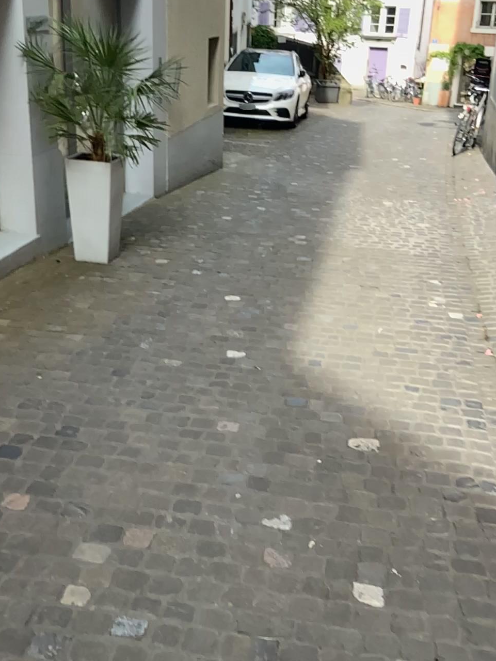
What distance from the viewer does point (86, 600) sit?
2.39m

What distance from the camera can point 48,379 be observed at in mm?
3803

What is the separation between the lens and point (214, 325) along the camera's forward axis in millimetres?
4633

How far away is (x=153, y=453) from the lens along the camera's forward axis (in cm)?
322

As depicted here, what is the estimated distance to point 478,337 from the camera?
4669 mm

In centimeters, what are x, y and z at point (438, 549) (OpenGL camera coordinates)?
(62, -71, -274)

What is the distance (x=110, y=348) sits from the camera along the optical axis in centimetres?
420

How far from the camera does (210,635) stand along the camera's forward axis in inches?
90.5

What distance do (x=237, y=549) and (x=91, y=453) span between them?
2.62 feet

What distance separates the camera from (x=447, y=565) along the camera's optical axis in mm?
2668

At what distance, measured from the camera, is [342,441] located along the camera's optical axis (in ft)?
11.2

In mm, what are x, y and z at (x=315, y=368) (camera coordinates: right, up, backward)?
(334, -186, -4140)

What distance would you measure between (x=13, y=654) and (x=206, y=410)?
1.58 m

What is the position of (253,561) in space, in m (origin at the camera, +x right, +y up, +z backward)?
(0.02, -0.72, -2.62)
